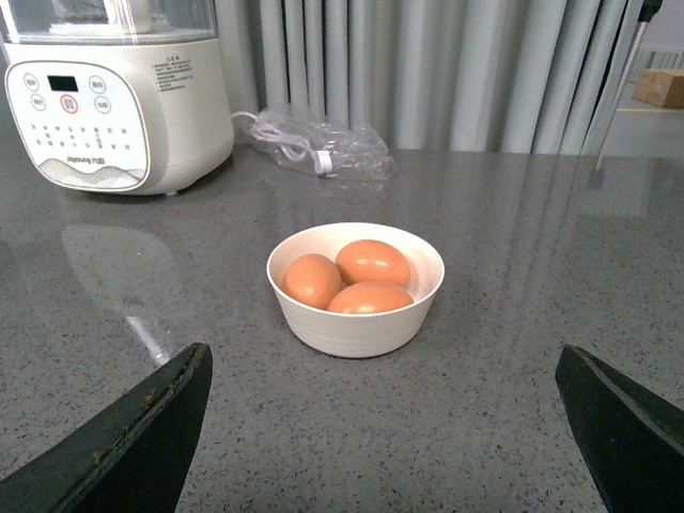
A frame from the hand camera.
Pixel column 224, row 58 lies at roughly 25.2in from the camera.
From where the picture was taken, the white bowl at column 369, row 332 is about 9.8in away.
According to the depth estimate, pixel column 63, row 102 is 16.7in from the camera.
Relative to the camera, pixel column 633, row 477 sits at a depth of 3.1in.
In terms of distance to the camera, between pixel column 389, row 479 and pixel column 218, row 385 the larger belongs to pixel column 218, row 385.
